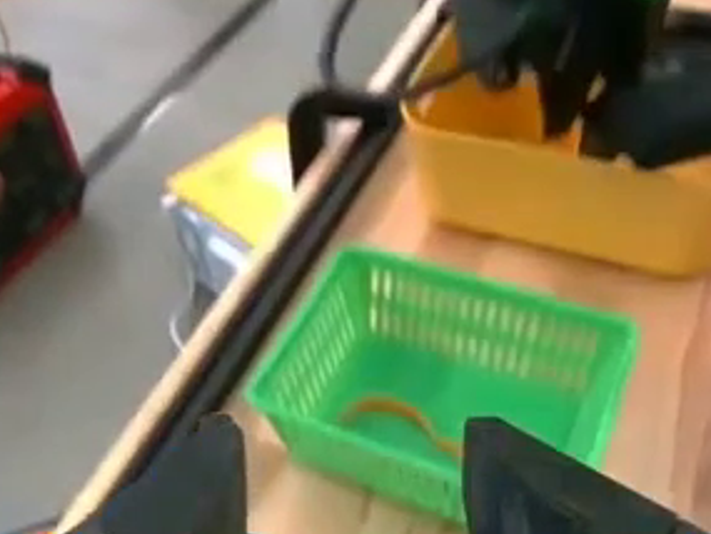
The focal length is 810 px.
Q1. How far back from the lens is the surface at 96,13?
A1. 2.537 m

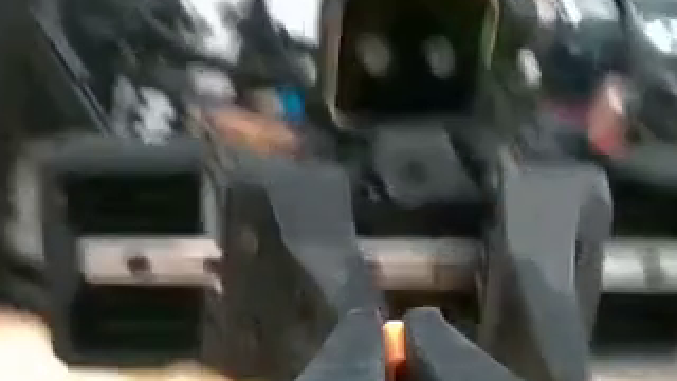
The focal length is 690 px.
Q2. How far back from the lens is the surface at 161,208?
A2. 0.181 m

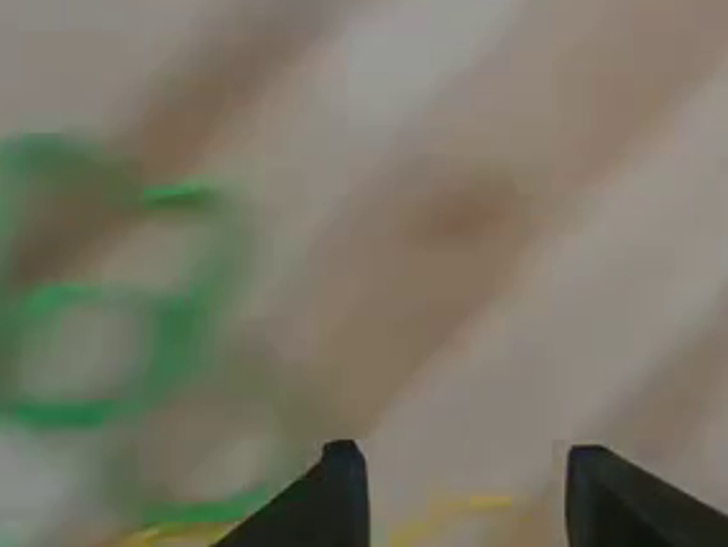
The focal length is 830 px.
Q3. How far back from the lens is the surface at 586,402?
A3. 0.200 m

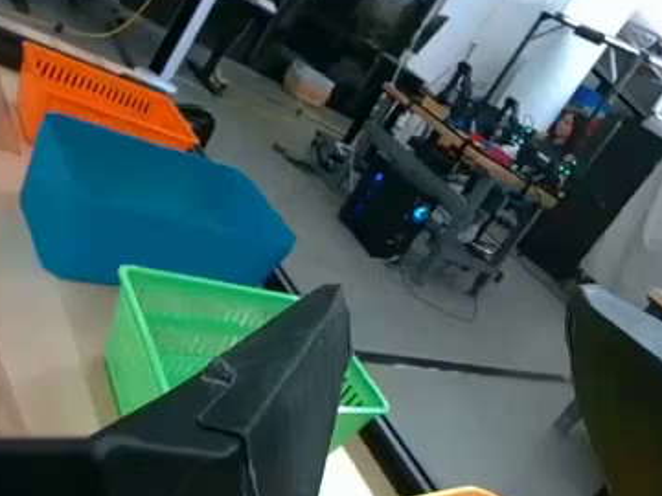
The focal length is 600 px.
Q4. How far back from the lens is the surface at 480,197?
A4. 3.358 m

